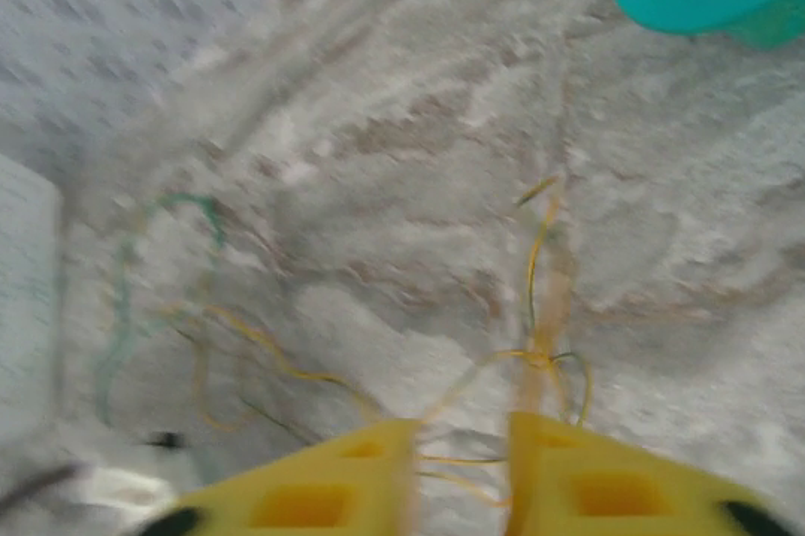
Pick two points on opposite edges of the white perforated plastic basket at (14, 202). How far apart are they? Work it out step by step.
Physical size: about 28.5 cm
Opposite edges: (17, 164), (17, 438)
Size in the image = 438 - 164 = 274 px
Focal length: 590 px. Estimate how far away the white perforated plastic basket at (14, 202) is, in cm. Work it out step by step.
Distance from the camera = focal length * physical size / size in the image = 590 * 28.5 / 274 = 61.4 cm
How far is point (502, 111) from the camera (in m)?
0.35
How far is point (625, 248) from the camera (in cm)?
29.0
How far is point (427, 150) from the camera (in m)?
0.38
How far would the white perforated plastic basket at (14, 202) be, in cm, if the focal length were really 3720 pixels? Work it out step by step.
Distance from the camera = focal length * physical size / size in the image = 3720 * 28.5 / 274 = 386.9 cm
